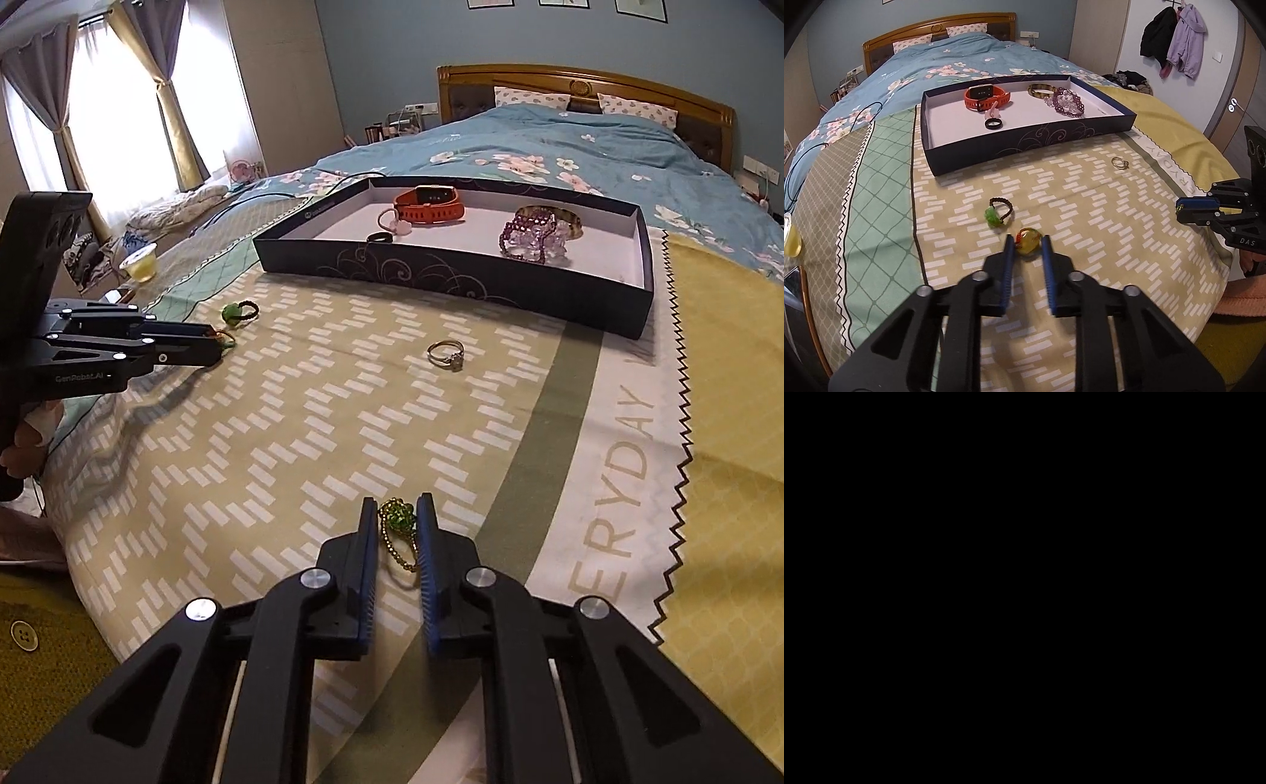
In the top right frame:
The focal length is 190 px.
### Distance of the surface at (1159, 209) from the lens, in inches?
6.4 inches

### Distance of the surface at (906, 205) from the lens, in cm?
14.0 centimetres

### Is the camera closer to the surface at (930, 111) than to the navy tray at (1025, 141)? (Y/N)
N

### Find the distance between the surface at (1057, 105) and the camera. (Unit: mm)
268 millimetres

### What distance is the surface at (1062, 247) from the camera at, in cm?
13.1 centimetres

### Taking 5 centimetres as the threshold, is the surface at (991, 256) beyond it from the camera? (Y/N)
Y

